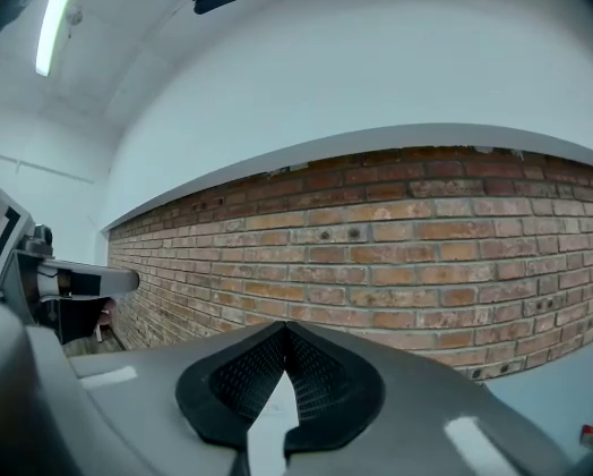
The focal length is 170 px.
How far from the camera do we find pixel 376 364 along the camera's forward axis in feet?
0.198

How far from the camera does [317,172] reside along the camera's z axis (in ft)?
1.661

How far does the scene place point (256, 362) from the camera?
0.075 metres

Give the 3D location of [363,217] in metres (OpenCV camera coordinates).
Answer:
(0.180, -0.056, 0.439)

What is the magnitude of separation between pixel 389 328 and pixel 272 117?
661 mm

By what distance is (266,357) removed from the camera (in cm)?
8.4

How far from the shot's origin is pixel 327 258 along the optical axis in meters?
0.463

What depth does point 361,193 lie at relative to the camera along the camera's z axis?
0.448m

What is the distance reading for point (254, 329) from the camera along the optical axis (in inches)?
3.68

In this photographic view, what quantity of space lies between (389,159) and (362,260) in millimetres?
292

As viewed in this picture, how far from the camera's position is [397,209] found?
0.406 meters

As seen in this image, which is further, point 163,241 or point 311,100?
point 163,241

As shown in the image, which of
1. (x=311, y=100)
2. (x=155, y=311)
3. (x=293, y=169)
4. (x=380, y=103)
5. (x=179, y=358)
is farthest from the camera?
(x=155, y=311)

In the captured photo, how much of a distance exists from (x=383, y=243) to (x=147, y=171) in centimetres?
124.6

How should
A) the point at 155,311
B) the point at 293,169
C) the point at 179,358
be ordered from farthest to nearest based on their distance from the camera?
the point at 155,311 > the point at 293,169 > the point at 179,358

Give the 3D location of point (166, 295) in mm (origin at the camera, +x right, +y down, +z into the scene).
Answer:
(-702, 308, 757)

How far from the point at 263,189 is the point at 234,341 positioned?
21.88 inches

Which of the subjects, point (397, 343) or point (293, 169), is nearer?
point (397, 343)

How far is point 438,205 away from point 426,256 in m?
0.136

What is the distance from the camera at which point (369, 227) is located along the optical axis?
43.0cm

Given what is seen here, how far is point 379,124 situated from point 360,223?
24.6 cm

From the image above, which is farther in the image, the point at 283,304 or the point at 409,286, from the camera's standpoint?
the point at 283,304

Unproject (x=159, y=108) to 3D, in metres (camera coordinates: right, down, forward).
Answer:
(-1.123, -1.091, 0.969)
